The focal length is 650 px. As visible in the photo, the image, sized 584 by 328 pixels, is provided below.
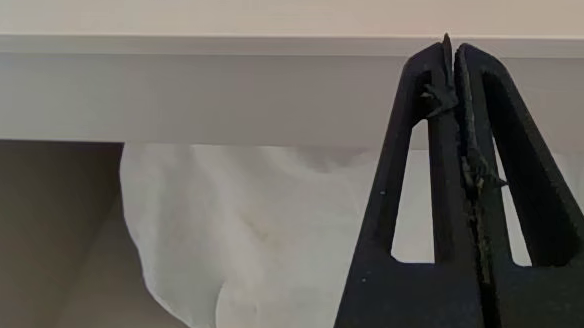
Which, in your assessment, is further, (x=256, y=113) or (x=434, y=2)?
(x=256, y=113)

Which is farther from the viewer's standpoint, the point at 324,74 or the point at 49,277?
the point at 49,277

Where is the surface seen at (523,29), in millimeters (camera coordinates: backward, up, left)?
(-339, 74, -127)

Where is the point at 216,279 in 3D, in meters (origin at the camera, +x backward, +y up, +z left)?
(-0.754, -0.126, 0.080)

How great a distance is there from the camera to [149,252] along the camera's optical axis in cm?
72.1

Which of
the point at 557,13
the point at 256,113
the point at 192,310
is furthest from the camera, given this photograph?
the point at 192,310

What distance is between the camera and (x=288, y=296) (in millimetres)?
730

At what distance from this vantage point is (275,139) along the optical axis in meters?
0.439

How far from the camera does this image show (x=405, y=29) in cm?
35.2

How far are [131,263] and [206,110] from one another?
506 millimetres

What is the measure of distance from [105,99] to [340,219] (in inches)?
11.40

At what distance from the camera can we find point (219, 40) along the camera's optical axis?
1.232ft

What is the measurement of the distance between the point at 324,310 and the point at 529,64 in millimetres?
448

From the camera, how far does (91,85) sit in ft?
1.400

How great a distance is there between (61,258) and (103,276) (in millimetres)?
55

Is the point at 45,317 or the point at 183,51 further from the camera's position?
the point at 45,317

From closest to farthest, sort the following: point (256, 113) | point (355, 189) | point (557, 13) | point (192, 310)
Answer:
point (557, 13)
point (256, 113)
point (355, 189)
point (192, 310)

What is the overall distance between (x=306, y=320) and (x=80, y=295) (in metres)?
0.303

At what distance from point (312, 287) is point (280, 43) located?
1.313ft

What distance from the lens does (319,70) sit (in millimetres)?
379

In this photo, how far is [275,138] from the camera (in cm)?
43.7

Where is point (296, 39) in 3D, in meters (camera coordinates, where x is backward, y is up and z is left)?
(-0.364, 0.070, -0.003)

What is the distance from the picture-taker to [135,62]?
403mm
